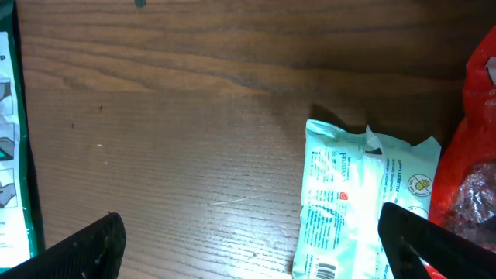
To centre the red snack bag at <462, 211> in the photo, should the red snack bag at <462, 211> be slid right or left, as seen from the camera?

left

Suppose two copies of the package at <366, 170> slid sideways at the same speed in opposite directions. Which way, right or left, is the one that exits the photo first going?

right

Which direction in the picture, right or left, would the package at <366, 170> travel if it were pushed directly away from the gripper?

right

